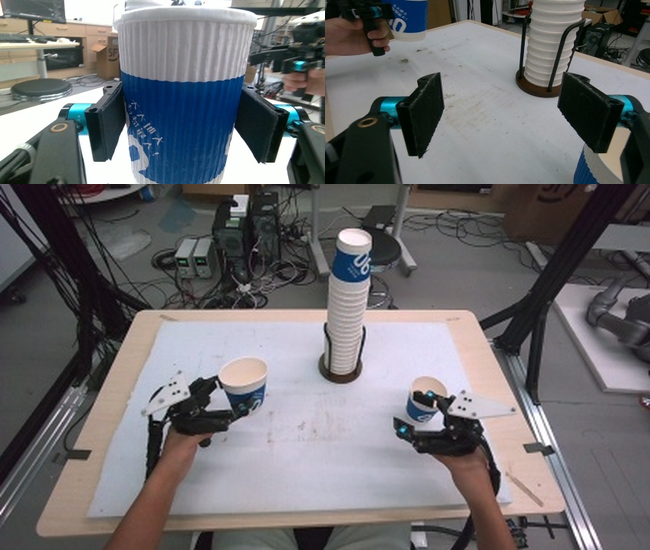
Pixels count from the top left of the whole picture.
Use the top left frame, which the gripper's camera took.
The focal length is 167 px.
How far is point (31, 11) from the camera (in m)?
1.432
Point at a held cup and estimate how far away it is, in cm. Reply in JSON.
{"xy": [184, 96], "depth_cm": 6.7}
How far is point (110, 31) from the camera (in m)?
2.932
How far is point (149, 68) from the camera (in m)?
0.067
